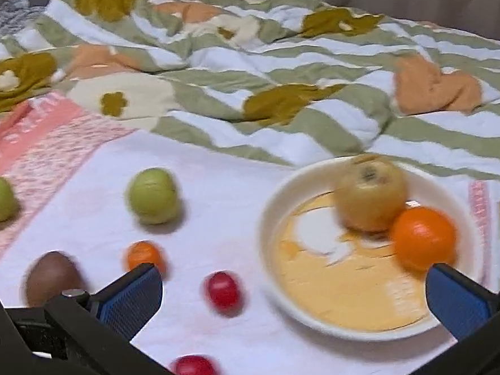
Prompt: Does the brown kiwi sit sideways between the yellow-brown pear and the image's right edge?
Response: no

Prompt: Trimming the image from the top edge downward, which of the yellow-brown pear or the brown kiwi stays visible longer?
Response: the brown kiwi

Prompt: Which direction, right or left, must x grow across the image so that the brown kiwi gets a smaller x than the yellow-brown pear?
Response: right

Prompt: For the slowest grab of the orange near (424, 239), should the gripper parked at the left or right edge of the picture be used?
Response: left

